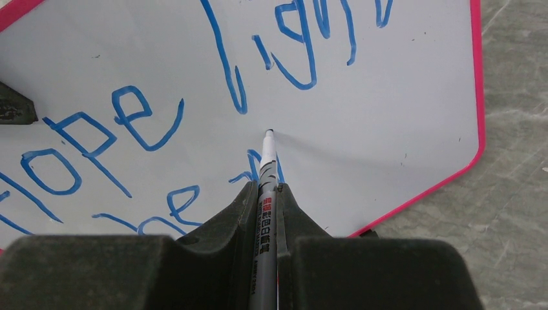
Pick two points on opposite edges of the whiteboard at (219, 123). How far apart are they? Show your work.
Actual size ≈ 31.6 cm
Endpoints: (34, 123), (482, 123)
Size in pixels = 482 - 34 = 448 px
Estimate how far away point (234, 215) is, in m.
0.095
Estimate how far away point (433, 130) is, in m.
0.225
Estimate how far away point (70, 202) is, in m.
0.177
